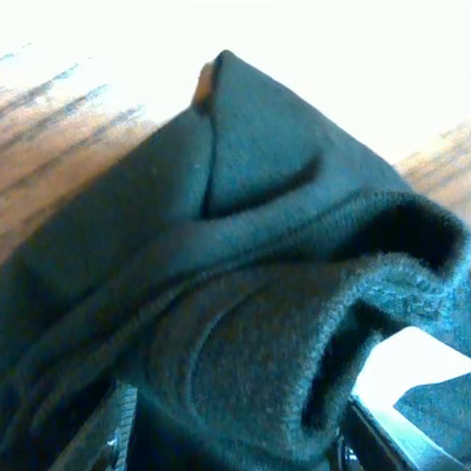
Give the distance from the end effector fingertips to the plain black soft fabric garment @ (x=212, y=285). roughly 2.6 cm
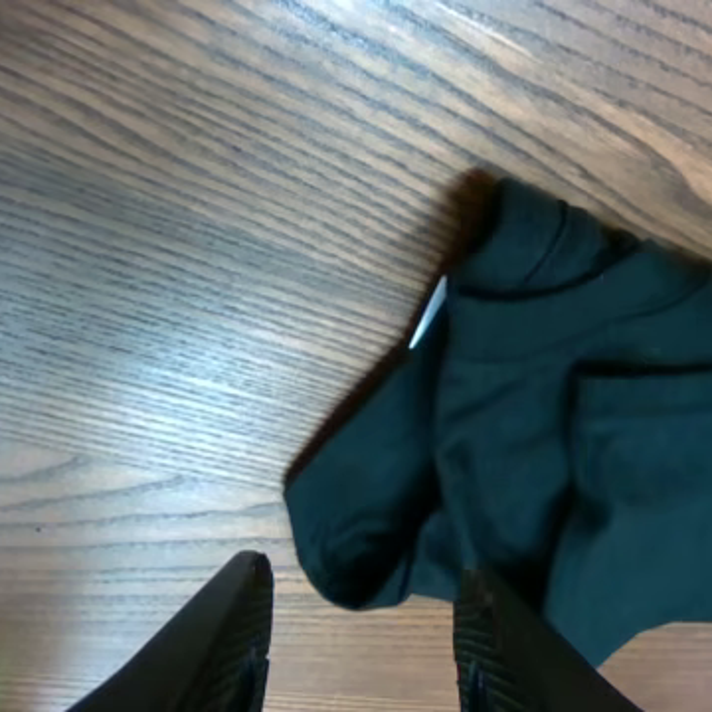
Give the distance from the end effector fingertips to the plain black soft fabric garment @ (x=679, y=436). roughly 18.4 cm
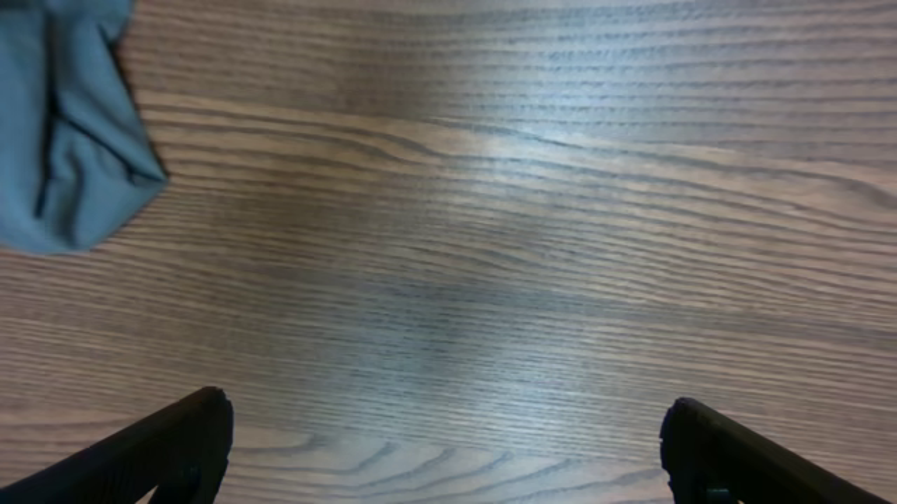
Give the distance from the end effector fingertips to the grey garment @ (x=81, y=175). roughly 17.5 cm
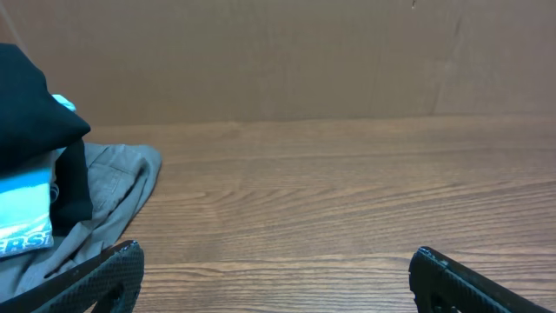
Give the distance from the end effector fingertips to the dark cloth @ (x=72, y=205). roughly 28.0 cm
